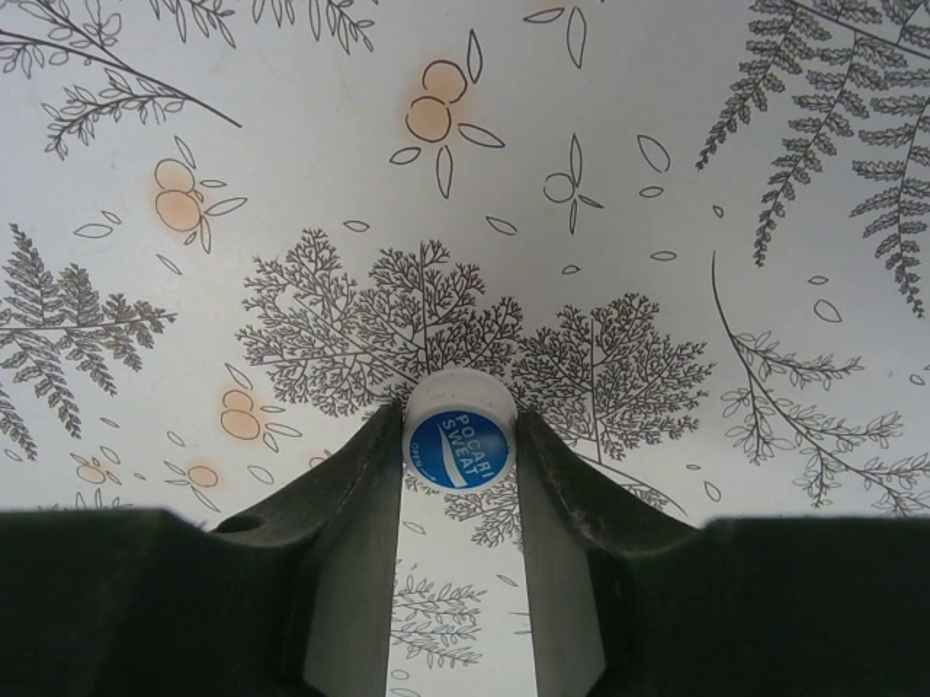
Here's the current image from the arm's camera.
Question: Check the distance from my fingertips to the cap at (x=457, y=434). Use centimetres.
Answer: 1.1 centimetres.

